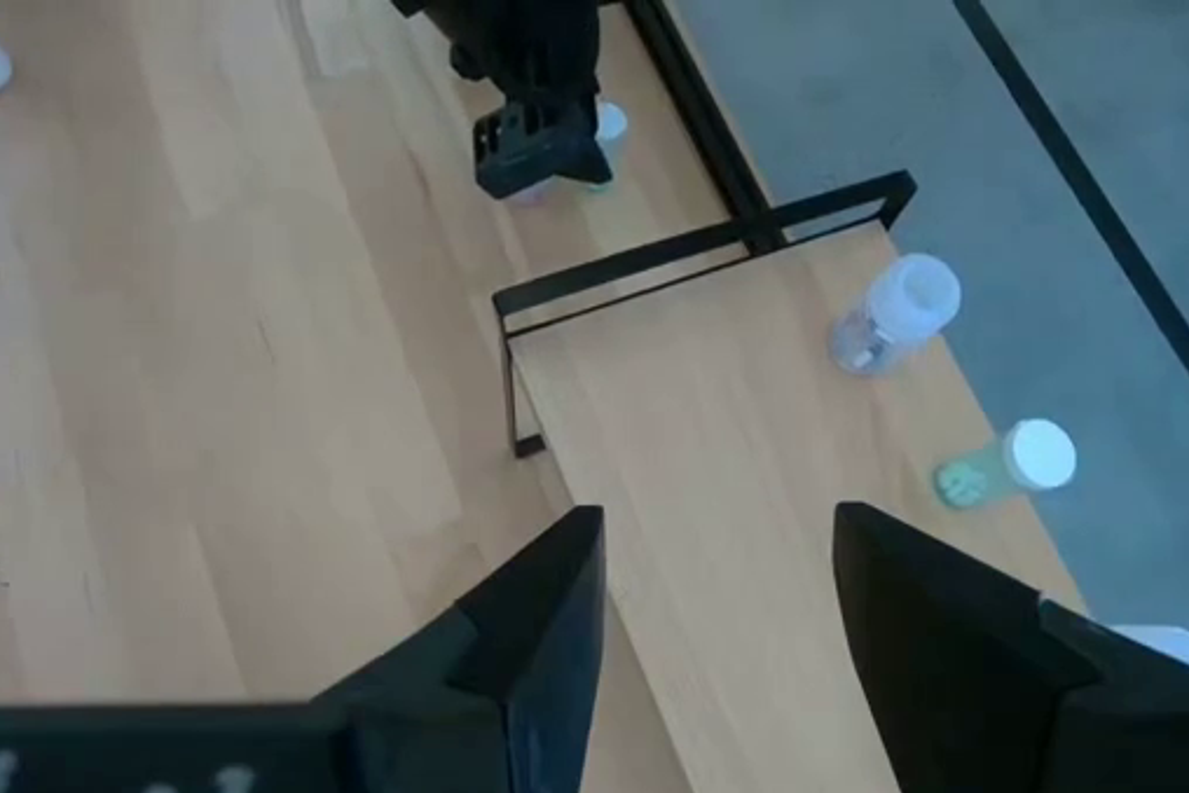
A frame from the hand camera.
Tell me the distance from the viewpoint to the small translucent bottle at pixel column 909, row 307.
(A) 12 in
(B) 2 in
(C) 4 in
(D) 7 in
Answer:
(A) 12 in
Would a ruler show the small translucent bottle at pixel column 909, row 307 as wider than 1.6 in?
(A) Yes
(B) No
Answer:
(B) No
